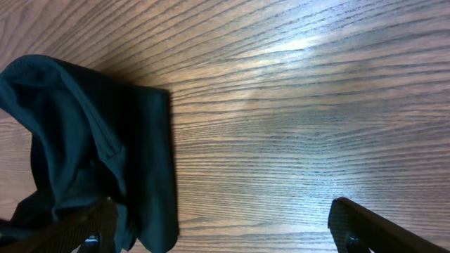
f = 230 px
- Along the line the hand is pointing, how far ahead of the fingertips does the black fabric at x=95, y=119 lie (cm)?
- 9.8 cm
- sideways move needed to align with the black fabric at x=95, y=119 (cm)?
- 10.4 cm left
